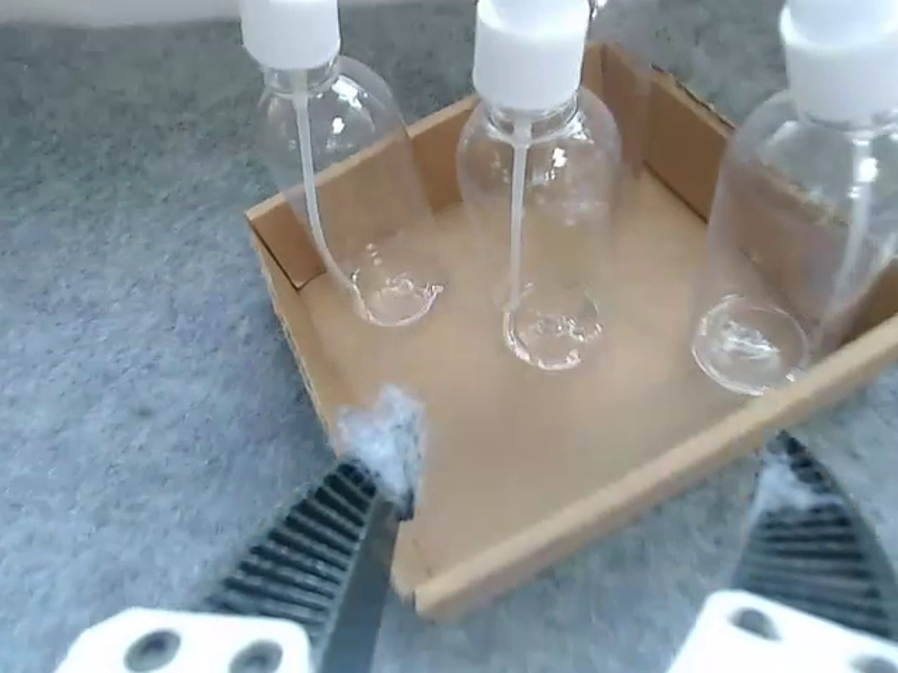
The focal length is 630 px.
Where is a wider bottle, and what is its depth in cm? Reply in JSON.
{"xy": [329, 111], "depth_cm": 16.7}
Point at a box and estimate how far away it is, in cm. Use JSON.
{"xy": [543, 461], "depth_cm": 19.8}
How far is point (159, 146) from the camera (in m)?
0.33
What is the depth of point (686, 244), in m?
0.23
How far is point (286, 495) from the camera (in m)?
0.21
